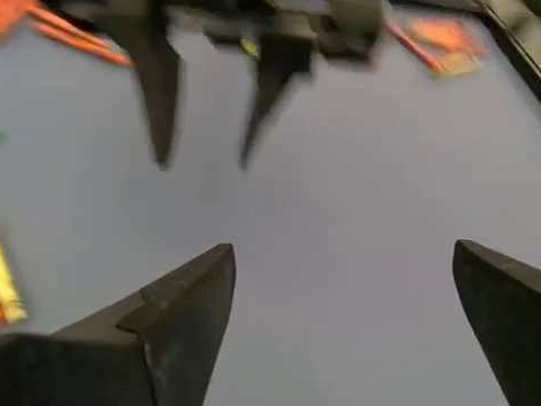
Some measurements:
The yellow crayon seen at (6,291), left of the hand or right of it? left
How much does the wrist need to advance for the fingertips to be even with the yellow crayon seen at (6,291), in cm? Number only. 7.9
